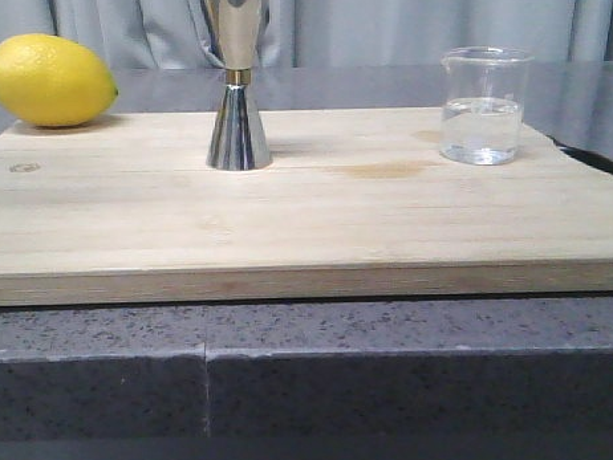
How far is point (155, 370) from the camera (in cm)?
24.5
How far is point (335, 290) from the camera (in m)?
0.27
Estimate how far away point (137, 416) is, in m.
0.25
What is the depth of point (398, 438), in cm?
28.6
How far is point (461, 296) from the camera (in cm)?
27.4
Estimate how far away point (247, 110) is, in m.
0.38
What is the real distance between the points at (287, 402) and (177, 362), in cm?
4.5
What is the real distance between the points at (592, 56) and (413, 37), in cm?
22.9
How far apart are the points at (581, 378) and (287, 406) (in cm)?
11.2
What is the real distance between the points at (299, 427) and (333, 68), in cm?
67.6
